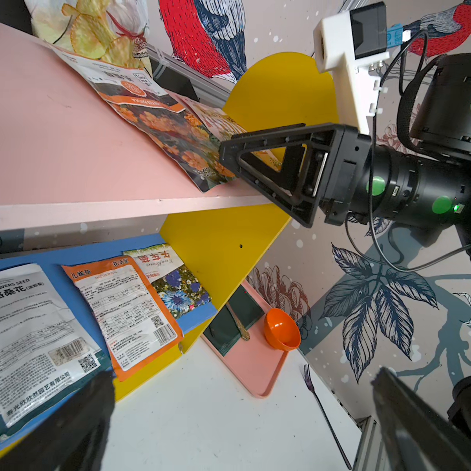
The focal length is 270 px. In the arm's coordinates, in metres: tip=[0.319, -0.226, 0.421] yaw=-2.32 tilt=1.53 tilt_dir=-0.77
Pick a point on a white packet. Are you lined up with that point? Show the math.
White packet: pixel (12, 334)
Where the gripper would land if lowered straight down: (238, 386)
Offset right in the image ≈ -0.139 m
Offset up in the image ≈ 0.137 m
Image right, in the arm's axes = (cos(yaw), sin(yaw)) = (cos(-2.32), sin(-2.32)) = (-0.681, -0.732)
Image up, in the arm's axes = (-sin(yaw), cos(yaw)) = (0.732, -0.681)
Move = offset right · image right + offset up · image up = -0.139 · (-0.681, -0.732) + 0.137 · (0.732, -0.681) = (0.195, 0.008) m
Goal = tip + move = (0.319, -0.226) + (0.195, 0.008) = (0.514, -0.218) m
Distance to move = √(0.195² + 0.008²) = 0.195 m
Lined up (within 0.02 m)? 0.195 ≥ 0.02, so no
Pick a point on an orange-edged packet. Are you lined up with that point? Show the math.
Orange-edged packet: pixel (137, 324)
Where the gripper would land if lowered straight down: (238, 386)
Offset right in the image ≈ -0.023 m
Offset up in the image ≈ 0.213 m
Image right, in the arm's axes = (cos(yaw), sin(yaw)) = (cos(-2.32), sin(-2.32)) = (-0.681, -0.732)
Image up, in the arm's axes = (-sin(yaw), cos(yaw)) = (0.732, -0.681)
Move = offset right · image right + offset up · image up = -0.023 · (-0.681, -0.732) + 0.213 · (0.732, -0.681) = (0.172, -0.128) m
Goal = tip + move = (0.319, -0.226) + (0.172, -0.128) = (0.491, -0.354) m
Distance to move = √(0.172² + (-0.128)²) = 0.214 m
Lined up (within 0.02 m)? 0.214 ≥ 0.02, so no
